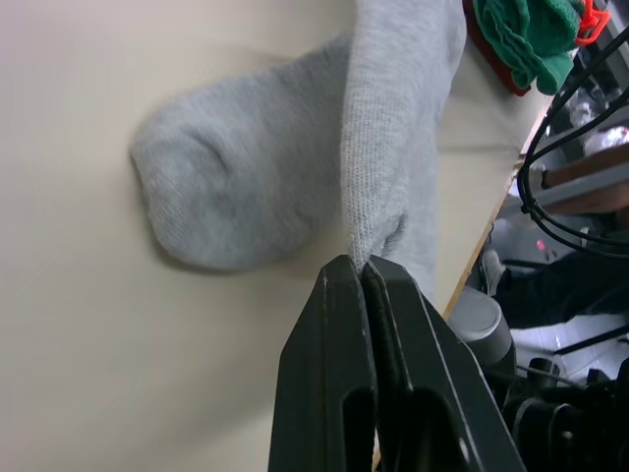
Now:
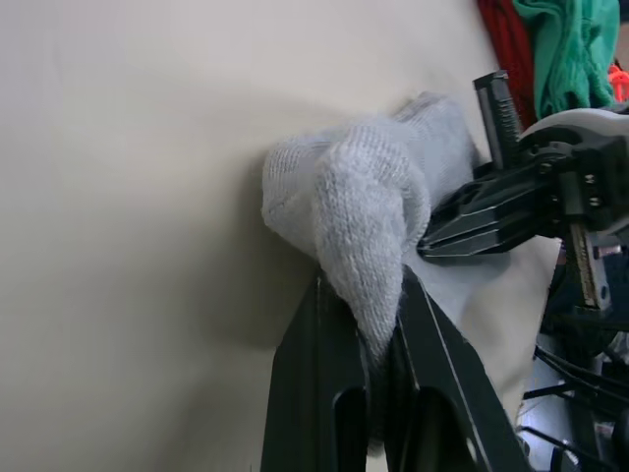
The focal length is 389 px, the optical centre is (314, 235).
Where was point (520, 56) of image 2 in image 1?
out of view
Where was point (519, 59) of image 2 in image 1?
out of view
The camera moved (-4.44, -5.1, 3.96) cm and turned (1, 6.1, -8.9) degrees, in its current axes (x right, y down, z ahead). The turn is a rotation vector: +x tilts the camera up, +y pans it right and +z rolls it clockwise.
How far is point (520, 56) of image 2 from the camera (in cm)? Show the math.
Same point in image 1: out of view, so can't triangulate
Depth ≈ 31.7 cm
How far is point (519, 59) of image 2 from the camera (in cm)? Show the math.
Same point in image 1: out of view, so can't triangulate
Depth ≈ 31.9 cm
